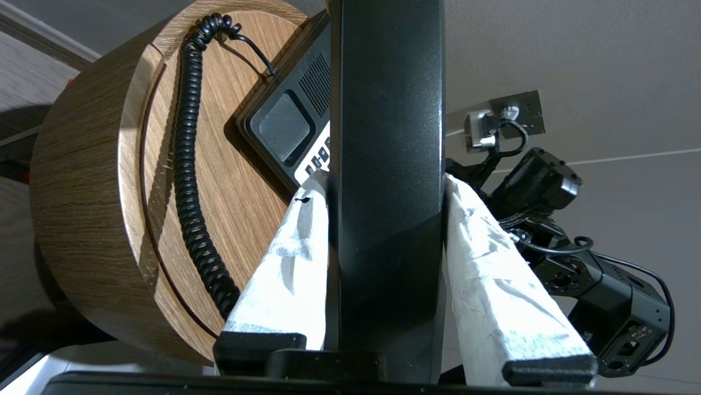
shallower of pixel (x=682, y=91) and pixel (x=569, y=220) = pixel (x=682, y=91)
shallower of pixel (x=27, y=50) and pixel (x=59, y=196) = pixel (x=59, y=196)
shallower of pixel (x=368, y=177) and pixel (x=263, y=155) = pixel (x=368, y=177)
estimated depth of pixel (x=401, y=109) (cm) = 10.0
pixel (x=569, y=220) → pixel (x=59, y=196) length (cm) = 93.7
